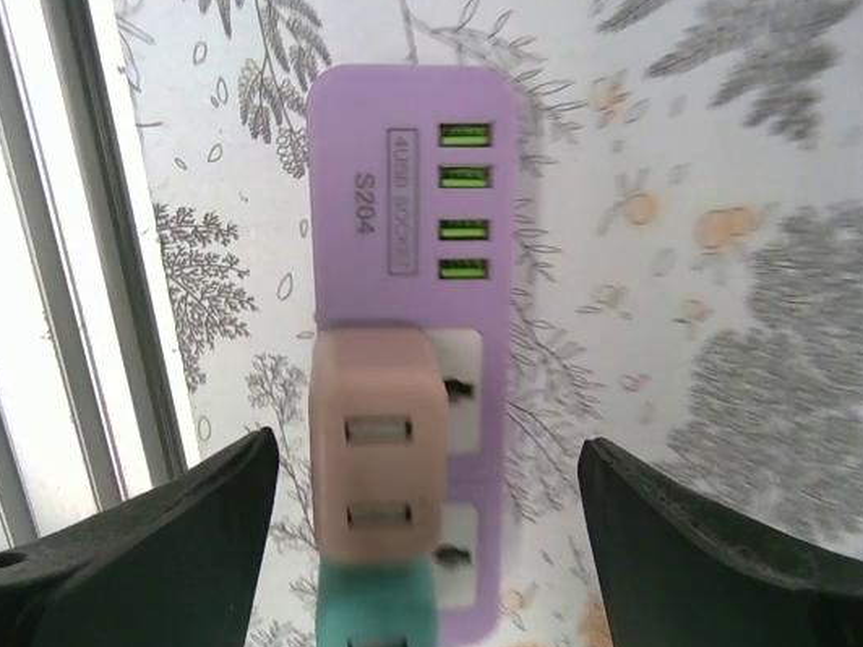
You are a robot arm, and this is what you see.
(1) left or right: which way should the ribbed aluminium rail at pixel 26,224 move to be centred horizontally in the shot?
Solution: Right.
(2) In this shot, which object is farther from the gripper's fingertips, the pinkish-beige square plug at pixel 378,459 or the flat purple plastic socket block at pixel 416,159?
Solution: The flat purple plastic socket block.
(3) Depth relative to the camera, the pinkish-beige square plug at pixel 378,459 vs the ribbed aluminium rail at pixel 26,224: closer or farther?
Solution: Closer.
